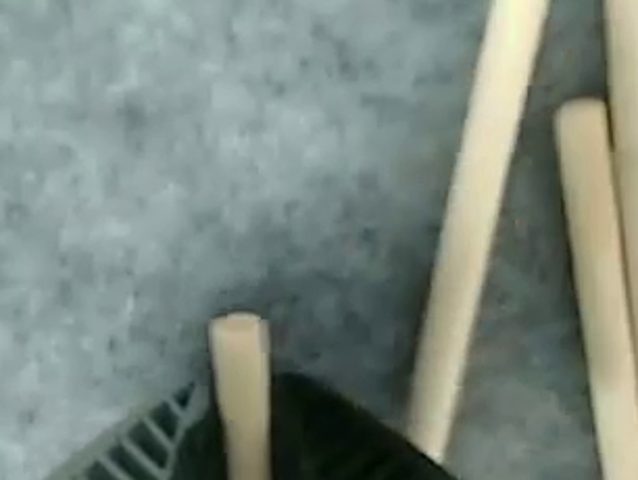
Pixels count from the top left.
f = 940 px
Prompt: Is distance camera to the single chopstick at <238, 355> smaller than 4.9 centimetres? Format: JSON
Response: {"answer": false}

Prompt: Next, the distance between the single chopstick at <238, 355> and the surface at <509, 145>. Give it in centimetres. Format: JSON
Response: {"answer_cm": 4.3}

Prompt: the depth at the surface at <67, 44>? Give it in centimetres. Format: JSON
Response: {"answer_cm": 11.2}

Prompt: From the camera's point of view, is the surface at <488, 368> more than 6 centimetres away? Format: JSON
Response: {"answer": true}

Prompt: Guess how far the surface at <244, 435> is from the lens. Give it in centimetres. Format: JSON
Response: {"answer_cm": 12.1}

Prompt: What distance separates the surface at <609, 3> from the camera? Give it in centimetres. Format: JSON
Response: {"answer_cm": 11.2}

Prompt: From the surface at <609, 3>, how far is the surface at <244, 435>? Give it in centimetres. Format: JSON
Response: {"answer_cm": 6.9}

